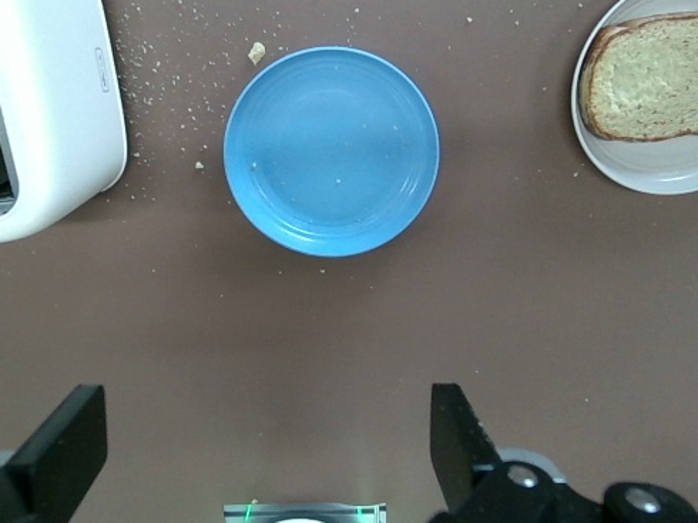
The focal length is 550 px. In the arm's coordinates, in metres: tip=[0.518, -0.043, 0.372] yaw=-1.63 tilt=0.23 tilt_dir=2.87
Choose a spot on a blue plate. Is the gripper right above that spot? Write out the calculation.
Blue plate: at (332, 150)
Where the gripper would land: (313, 130)
Gap right in the picture: about 0.018 m
Gap up in the picture: about -0.019 m
Picture right, in the arm's axes = (cos(yaw), sin(yaw)) = (cos(-1.63), sin(-1.63)) = (-0.059, -0.998)
Picture up, in the arm's axes = (-sin(yaw), cos(yaw)) = (0.998, -0.059)
Move = gap right * picture right + gap up * picture up = 0.018 * (-0.059, -0.998) + (-0.019) * (0.998, -0.059) = (-0.020, -0.017) m
Target = tip + move = (0.518, -0.043) + (-0.020, -0.017) = (0.498, -0.060) m
Length of the move = sqrt((-0.020)^2 + (-0.017)^2) = 0.026 m
Lined up (within 0.02 m)? 0.026 >= 0.02, so no
